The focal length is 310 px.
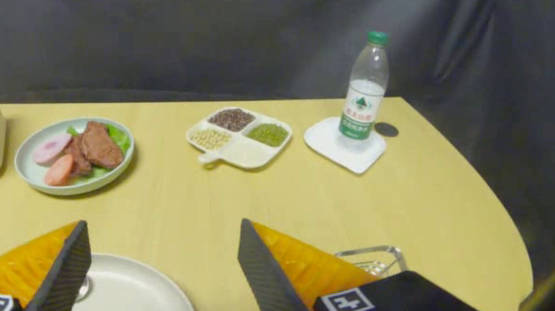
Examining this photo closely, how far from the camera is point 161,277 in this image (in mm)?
281

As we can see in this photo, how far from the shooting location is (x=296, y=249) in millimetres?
129

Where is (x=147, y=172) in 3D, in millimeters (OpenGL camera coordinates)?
(-197, -34, -448)

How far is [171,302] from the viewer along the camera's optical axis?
0.888ft

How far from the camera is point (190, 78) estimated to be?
0.710 meters

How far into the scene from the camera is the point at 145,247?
13.29 inches

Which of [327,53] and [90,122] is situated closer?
[90,122]

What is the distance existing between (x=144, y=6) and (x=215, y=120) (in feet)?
1.135

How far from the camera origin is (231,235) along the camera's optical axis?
1.234ft

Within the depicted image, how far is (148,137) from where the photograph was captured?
0.526 metres

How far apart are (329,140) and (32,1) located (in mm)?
763

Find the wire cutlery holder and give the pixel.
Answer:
(372, 257)

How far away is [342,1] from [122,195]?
0.665 metres

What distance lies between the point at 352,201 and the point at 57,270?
41.3 centimetres

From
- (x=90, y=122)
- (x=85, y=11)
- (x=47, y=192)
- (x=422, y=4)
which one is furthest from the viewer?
(x=422, y=4)

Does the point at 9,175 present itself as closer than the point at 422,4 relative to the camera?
Yes

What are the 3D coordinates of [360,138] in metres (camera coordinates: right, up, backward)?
(0.145, 0.029, -0.525)

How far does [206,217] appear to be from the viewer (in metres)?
0.394
